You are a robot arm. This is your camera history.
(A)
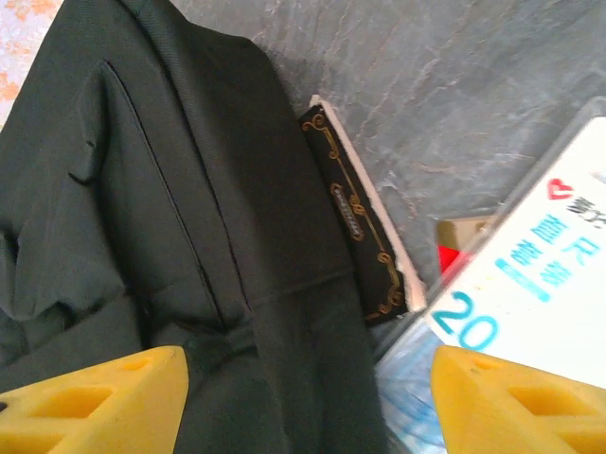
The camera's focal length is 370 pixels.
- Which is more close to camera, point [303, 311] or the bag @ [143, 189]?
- point [303, 311]
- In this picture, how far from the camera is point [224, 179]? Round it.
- about 17 cm
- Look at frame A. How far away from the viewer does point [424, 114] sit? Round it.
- about 21 cm
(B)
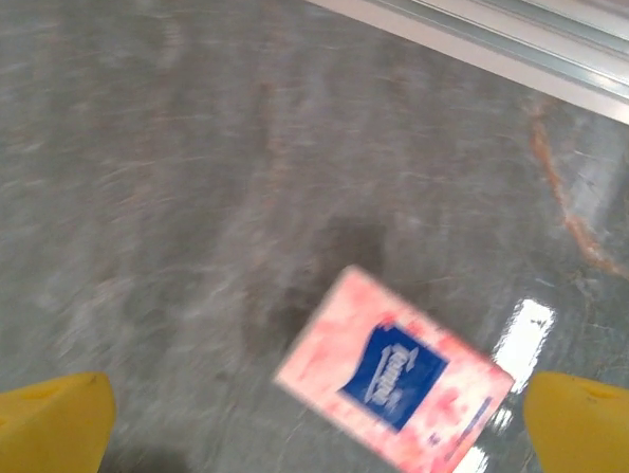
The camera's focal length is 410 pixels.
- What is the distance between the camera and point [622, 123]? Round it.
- about 17 cm
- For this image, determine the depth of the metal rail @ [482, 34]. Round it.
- about 18 cm
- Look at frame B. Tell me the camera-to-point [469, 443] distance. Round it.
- about 15 cm
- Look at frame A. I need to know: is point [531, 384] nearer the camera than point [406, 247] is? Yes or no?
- yes
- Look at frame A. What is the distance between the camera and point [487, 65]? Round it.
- about 19 cm
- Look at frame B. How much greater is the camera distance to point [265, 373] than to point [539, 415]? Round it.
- about 10 cm
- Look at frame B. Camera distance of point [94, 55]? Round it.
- about 19 cm
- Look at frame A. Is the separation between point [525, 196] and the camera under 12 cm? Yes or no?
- no
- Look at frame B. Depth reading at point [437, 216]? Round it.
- about 18 cm
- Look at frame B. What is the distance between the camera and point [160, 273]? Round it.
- about 19 cm
